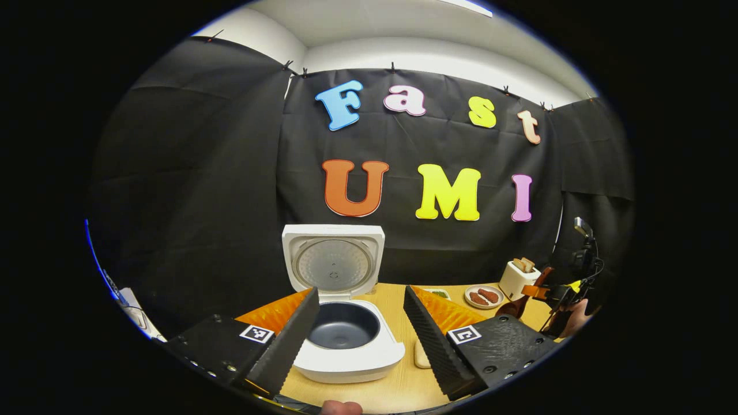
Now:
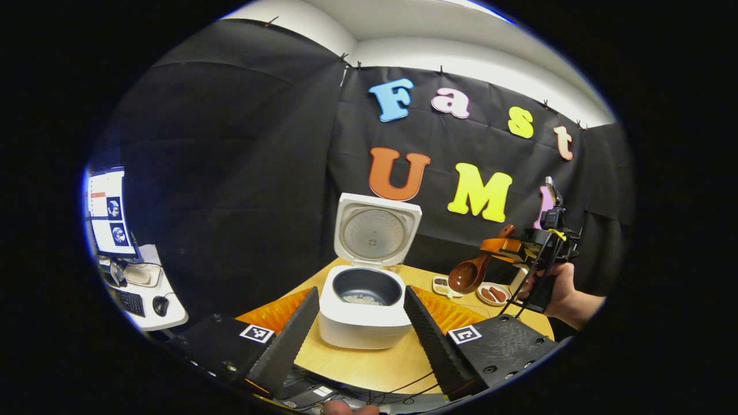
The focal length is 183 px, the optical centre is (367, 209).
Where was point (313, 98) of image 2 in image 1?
[255, 114]
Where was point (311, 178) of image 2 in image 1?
[262, 202]
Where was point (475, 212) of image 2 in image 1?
[446, 214]
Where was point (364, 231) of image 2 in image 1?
[320, 265]
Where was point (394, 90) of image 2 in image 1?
[343, 94]
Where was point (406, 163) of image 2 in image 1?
[363, 173]
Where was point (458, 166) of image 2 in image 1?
[420, 168]
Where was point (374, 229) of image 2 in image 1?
[332, 260]
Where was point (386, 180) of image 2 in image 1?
[343, 195]
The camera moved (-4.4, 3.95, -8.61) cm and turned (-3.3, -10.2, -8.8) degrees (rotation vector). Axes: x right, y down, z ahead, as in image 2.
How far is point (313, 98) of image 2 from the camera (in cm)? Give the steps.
Same point in image 1: (255, 114)
Lens distortion: too large to triangulate
Depth by eye: about 75.5 cm
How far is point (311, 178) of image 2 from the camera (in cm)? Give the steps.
Same point in image 1: (262, 202)
Lens distortion: too large to triangulate
Depth by eye: about 90.0 cm
